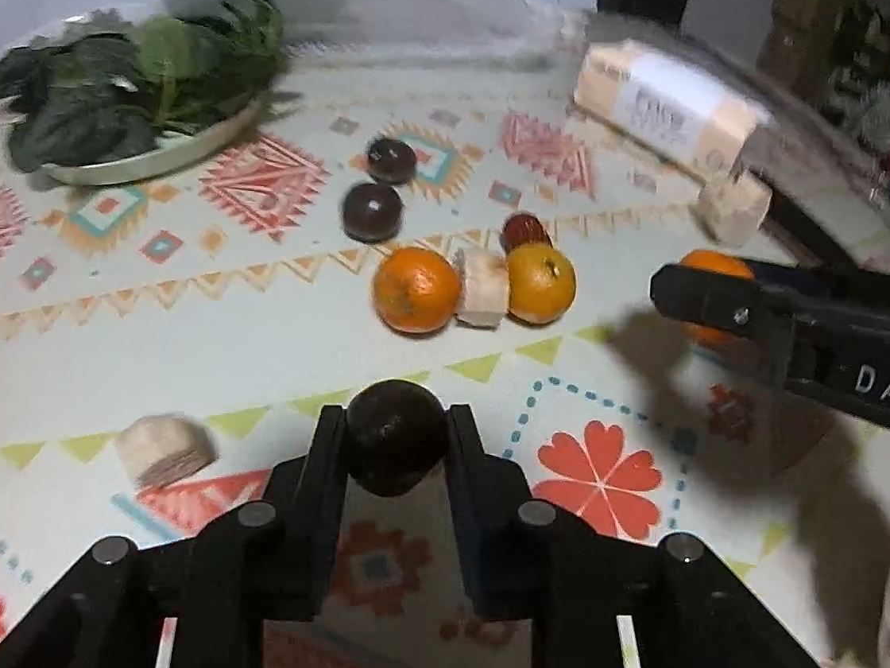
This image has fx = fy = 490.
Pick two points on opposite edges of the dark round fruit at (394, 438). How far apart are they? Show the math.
Physical size ≈ 2.7 cm
Endpoints: (354, 398), (429, 473)
Size in the image = sqrt((429 - 354)^2 + (473 - 398)^2) = 106 px
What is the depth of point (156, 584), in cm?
6.5
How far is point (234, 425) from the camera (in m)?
0.16
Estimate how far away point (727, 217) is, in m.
0.24
